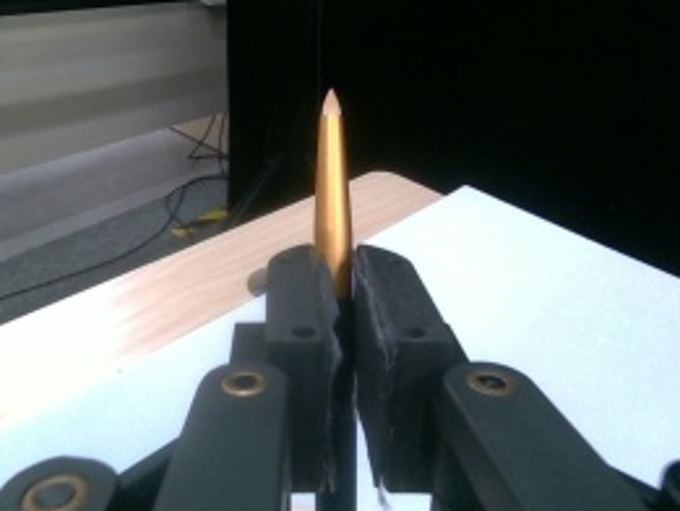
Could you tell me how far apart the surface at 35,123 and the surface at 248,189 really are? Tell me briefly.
0.56m or so.
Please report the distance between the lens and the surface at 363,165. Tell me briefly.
1.44m, roughly.
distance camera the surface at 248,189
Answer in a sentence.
It's 1.49m away.
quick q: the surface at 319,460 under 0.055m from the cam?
no
